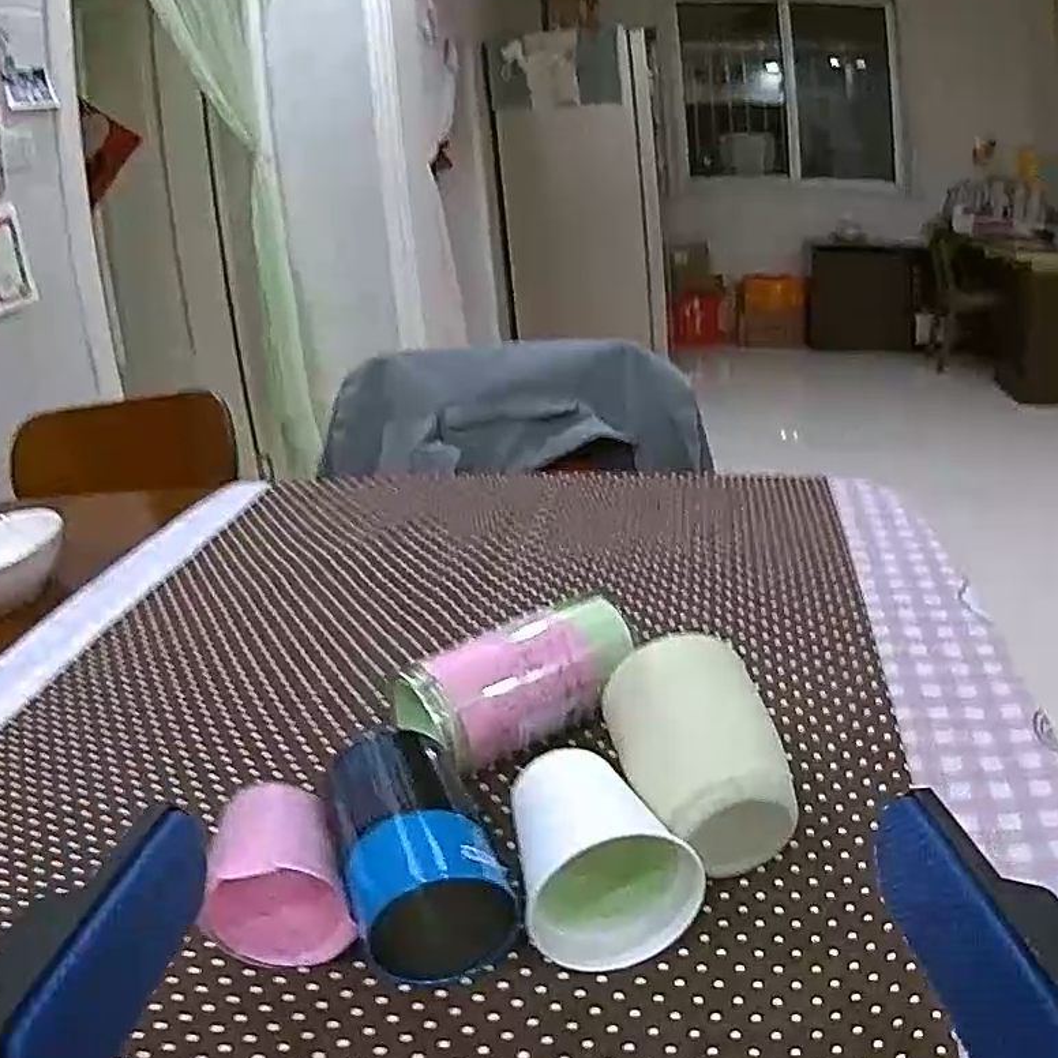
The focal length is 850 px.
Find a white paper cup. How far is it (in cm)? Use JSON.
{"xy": [615, 890], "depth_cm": 33.3}
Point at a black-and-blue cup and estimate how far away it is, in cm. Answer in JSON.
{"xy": [434, 896], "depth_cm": 30.6}
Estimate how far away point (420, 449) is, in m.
1.093
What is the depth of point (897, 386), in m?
3.755
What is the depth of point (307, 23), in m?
2.071
